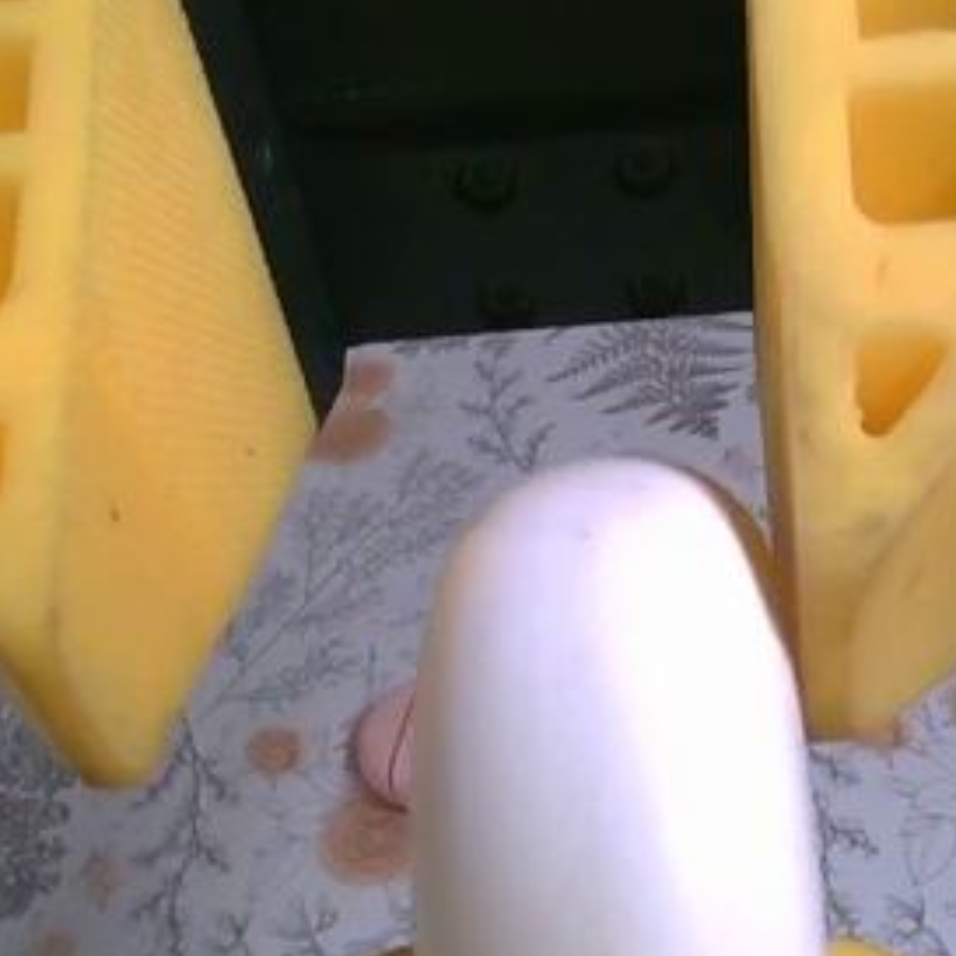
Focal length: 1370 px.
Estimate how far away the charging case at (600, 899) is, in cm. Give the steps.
Actual size ≈ 1.9 cm
Endpoints: (418, 911), (820, 885)
Size in pixels = sqrt((820 - 418)^2 + (911 - 885)^2) = 403 px
Depth = focal length * actual size / size in pixels = 1370 * 1.9 / 403 = 6.5 cm
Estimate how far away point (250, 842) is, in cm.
43.9
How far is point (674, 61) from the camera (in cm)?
12.9
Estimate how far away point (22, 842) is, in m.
0.451
